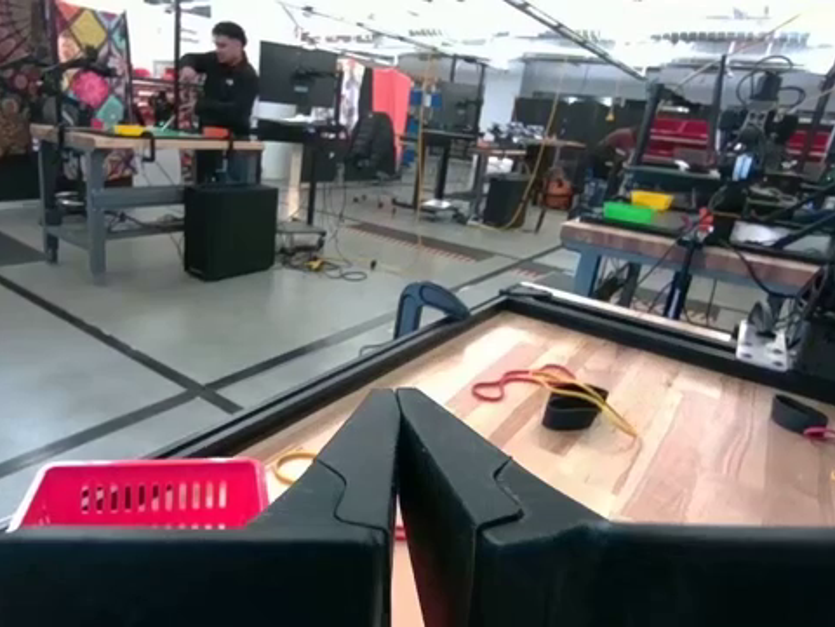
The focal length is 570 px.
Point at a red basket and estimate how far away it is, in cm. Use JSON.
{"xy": [164, 493], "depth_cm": 29.3}
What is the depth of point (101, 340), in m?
2.660
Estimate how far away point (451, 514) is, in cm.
6.9
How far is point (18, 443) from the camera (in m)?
1.849
